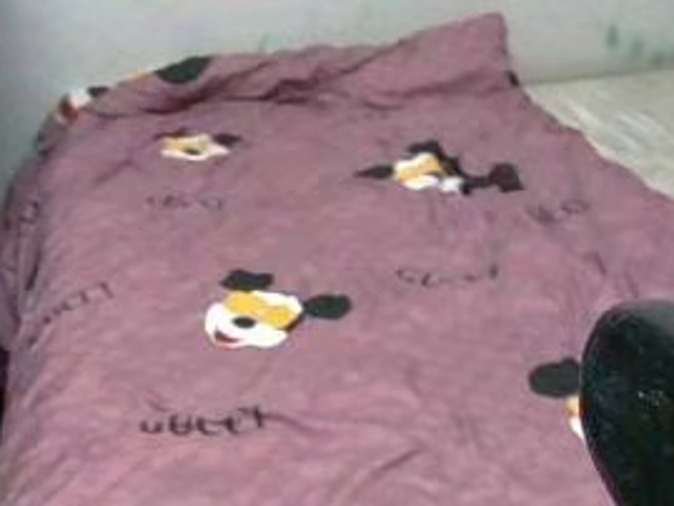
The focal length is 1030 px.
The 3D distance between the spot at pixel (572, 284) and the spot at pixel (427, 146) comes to 14 inches.
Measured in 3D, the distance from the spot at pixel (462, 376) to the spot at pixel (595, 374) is 28 inches.
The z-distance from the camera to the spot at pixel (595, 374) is 4 inches.
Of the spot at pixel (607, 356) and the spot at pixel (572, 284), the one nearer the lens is the spot at pixel (607, 356).
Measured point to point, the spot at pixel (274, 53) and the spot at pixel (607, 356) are 54 inches apart.
